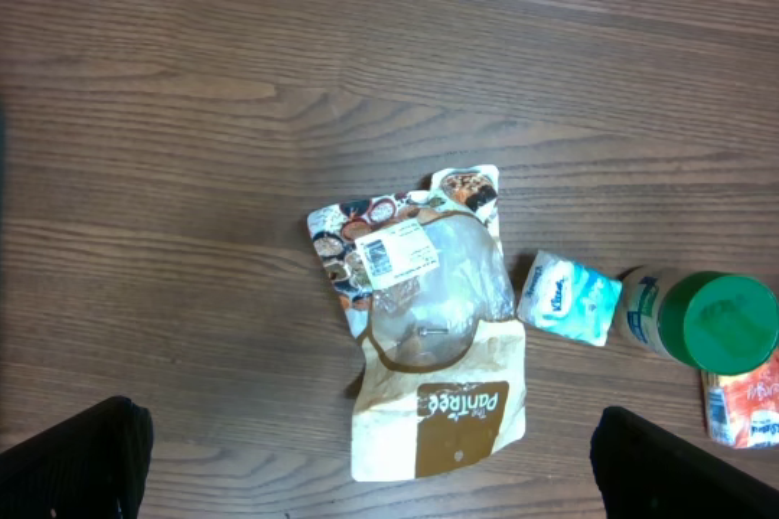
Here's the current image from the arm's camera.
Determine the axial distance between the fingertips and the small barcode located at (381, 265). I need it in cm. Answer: 21.1 centimeters
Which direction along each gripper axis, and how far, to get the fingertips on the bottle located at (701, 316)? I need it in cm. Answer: Right: 21.1 centimeters, down: 8.9 centimeters and forward: 17.8 centimeters
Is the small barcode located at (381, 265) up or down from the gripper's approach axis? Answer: Down
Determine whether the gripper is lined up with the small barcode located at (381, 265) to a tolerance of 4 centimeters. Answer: No
